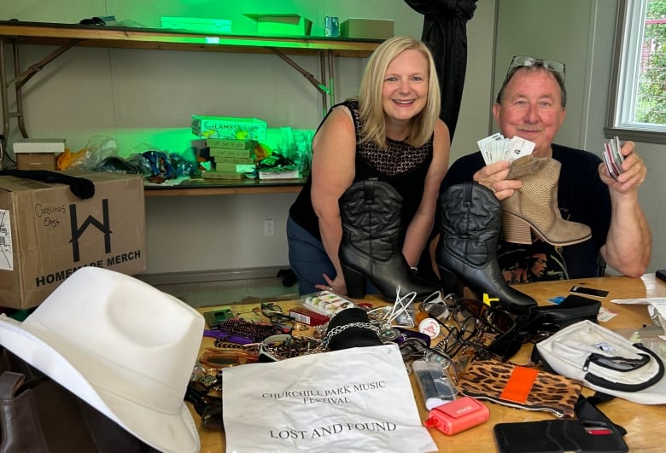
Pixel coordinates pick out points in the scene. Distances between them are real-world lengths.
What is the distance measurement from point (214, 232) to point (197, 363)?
2866 mm

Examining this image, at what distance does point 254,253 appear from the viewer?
4.02m

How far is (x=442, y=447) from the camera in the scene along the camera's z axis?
0.87 meters

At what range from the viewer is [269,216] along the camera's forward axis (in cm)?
399

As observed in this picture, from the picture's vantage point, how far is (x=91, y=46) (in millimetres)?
3467

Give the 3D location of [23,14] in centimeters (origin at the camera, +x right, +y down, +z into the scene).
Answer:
(-192, -131, 341)

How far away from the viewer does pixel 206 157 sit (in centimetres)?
355

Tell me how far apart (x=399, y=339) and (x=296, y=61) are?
2960mm

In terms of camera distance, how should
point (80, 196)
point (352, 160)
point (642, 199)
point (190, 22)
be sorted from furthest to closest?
point (190, 22) → point (642, 199) → point (352, 160) → point (80, 196)

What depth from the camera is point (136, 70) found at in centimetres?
359

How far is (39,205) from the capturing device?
1.37m

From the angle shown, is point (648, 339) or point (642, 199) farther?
point (642, 199)

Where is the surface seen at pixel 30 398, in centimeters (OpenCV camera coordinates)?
(-34, 19, 62)

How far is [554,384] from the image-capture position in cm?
101

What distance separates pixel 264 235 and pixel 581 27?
2403 millimetres

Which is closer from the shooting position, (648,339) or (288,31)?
(648,339)

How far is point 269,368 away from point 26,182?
860mm

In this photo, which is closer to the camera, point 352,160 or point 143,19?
point 352,160

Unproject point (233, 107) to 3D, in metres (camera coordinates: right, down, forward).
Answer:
(-0.68, -0.82, 3.76)

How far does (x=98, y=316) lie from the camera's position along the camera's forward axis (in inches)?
30.7

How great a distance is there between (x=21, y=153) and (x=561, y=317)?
114 inches

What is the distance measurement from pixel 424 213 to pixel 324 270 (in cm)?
42

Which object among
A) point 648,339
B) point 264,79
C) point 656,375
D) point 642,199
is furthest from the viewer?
point 264,79
